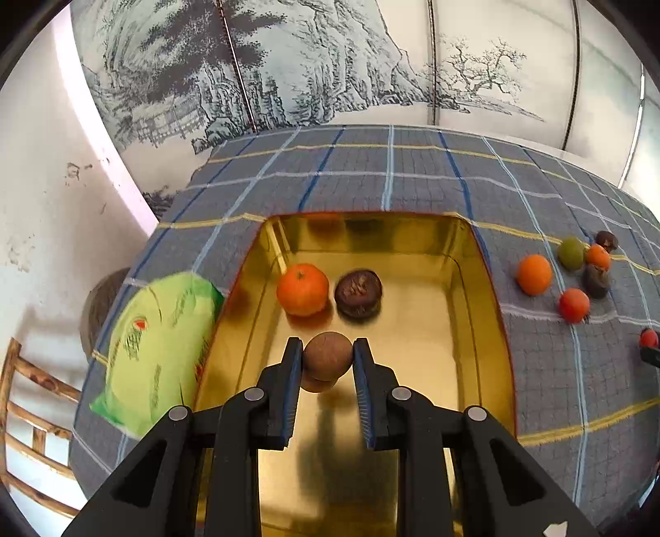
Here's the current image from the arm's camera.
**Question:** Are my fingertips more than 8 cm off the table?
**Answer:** no

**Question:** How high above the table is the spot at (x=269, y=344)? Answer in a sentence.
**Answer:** It's 0.0 cm up.

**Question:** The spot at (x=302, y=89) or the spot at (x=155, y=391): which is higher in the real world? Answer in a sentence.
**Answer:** The spot at (x=302, y=89) is higher.

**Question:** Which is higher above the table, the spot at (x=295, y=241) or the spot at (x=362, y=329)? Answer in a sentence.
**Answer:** It's the spot at (x=295, y=241).

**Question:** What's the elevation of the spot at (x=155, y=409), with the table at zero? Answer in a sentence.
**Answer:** Its height is 5.1 cm.

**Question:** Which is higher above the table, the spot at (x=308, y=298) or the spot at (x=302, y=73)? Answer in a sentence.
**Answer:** It's the spot at (x=302, y=73).

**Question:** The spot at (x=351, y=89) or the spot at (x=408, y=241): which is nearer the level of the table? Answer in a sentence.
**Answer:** It's the spot at (x=408, y=241).

